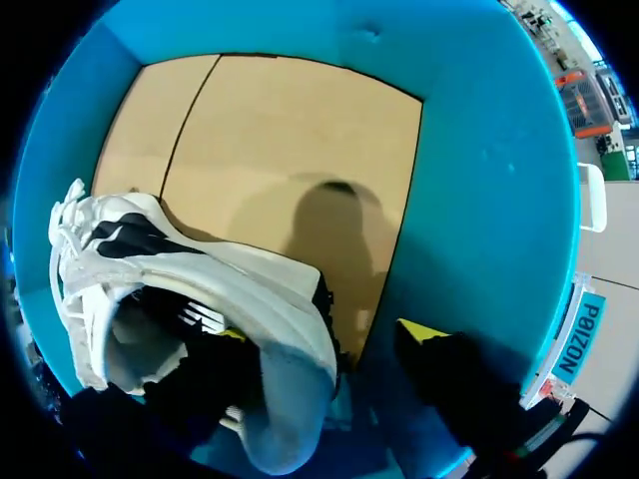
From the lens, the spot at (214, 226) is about 14.7cm away.
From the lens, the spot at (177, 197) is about 13.9cm away.
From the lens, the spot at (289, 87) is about 14.0cm away.
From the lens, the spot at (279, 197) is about 15.1cm away.
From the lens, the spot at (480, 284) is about 7.4cm away.
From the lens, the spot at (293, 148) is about 14.8cm away.
